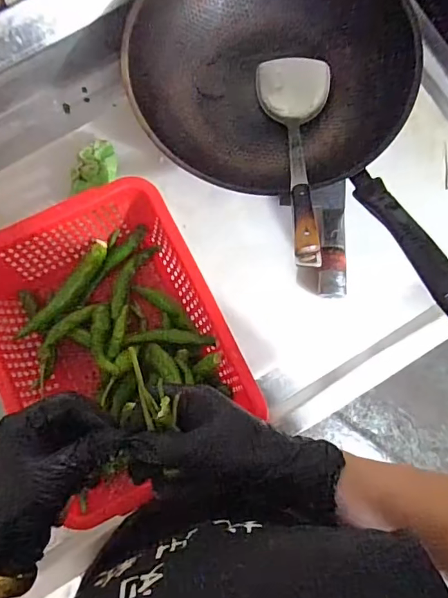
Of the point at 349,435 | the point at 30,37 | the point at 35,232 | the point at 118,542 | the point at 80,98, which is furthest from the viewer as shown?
the point at 349,435

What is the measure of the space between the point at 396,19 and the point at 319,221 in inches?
9.44

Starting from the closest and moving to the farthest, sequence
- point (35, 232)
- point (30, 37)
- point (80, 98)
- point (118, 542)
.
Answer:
point (118, 542), point (35, 232), point (30, 37), point (80, 98)

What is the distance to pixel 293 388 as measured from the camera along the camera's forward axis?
58.0 cm

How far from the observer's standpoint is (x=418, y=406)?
1.344 meters

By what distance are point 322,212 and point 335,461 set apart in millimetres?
334

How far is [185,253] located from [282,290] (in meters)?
0.169

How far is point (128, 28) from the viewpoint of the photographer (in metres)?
0.520

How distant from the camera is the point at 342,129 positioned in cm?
57.4

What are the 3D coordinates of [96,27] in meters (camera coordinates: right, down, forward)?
(-0.160, -0.342, 0.579)

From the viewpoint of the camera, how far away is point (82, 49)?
59.0 centimetres

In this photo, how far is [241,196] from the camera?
58.2 centimetres

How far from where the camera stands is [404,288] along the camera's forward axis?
1.856 ft

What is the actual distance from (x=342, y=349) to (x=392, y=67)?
1.110 feet

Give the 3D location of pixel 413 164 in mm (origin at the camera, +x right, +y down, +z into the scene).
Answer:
(245, -173, 593)

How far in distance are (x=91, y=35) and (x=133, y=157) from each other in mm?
156

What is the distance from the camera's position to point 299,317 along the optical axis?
601mm

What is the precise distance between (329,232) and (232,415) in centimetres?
30.7

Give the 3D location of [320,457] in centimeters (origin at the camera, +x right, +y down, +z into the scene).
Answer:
(7.0, 11.5, 33.4)

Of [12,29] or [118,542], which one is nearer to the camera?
[118,542]

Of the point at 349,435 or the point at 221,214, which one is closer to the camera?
the point at 221,214

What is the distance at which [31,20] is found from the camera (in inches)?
21.26

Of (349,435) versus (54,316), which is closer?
(54,316)
